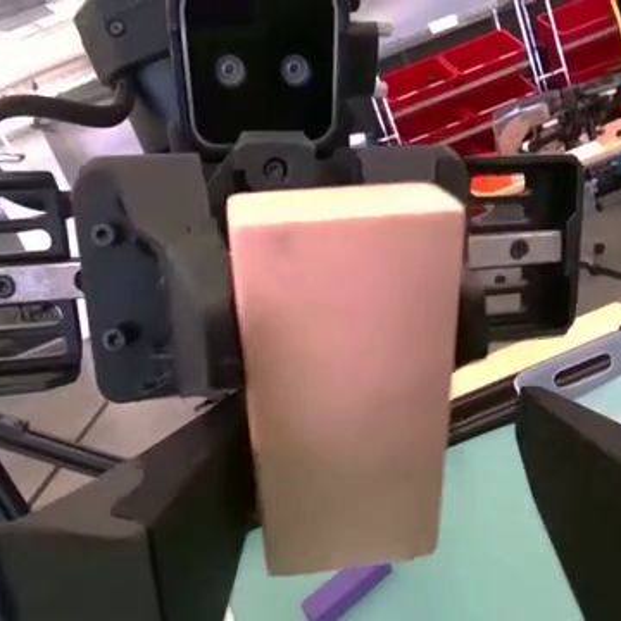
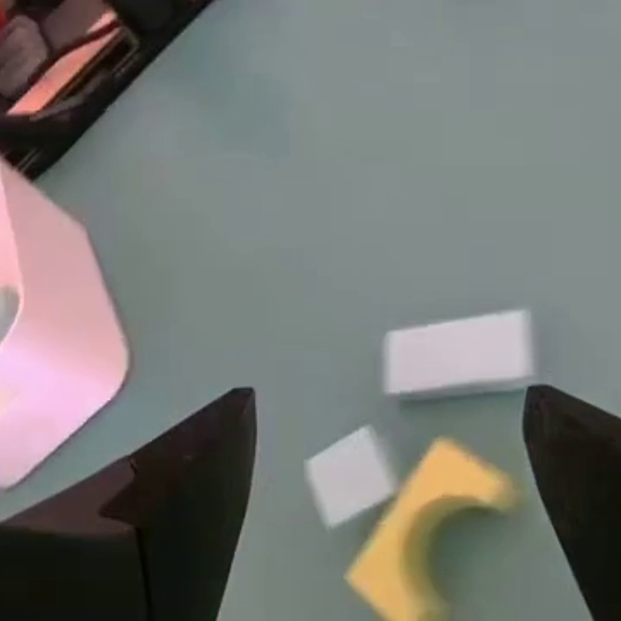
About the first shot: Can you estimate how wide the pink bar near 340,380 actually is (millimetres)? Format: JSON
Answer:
{"result_mm": 32}
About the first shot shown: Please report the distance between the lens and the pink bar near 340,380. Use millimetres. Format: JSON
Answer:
{"result_mm": 86}
